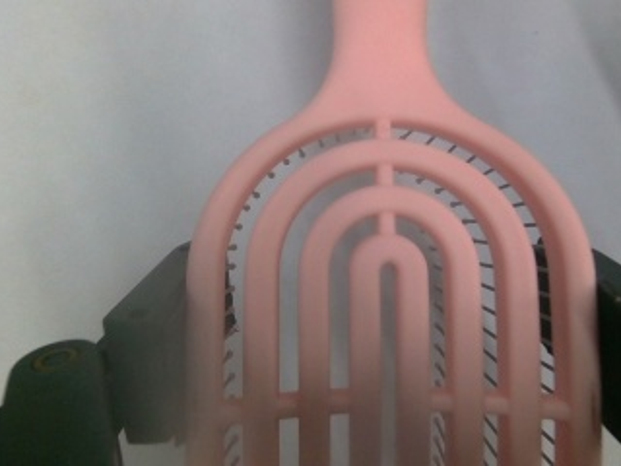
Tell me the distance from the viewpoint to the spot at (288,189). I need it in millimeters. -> Approx. 73 mm
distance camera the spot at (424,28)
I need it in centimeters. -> Approx. 7.7 cm
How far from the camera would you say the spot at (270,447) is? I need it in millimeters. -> Approx. 65 mm
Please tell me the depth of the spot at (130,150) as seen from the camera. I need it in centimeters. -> Approx. 14.6 cm
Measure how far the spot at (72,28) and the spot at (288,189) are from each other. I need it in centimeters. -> Approx. 12.6 cm
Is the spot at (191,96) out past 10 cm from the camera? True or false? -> True
